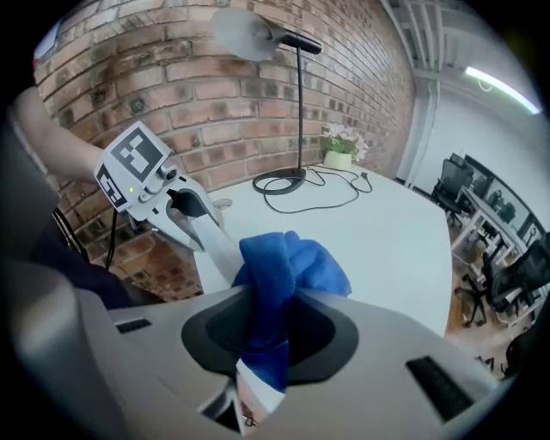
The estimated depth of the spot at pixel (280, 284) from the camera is 8.5 cm.
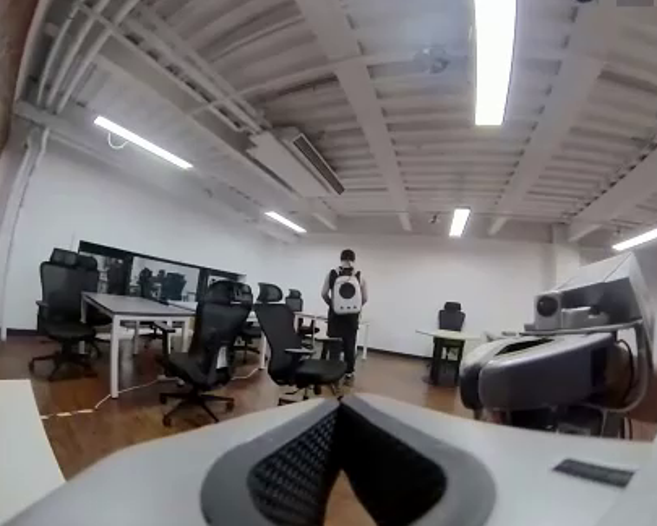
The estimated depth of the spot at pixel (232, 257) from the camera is 489.8 cm.
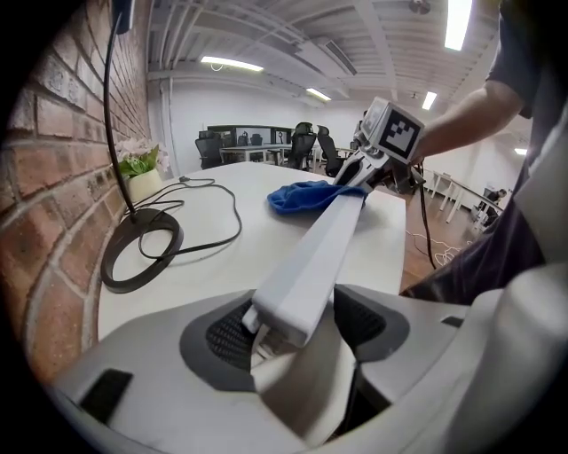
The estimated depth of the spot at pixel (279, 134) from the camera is 411.0 cm.
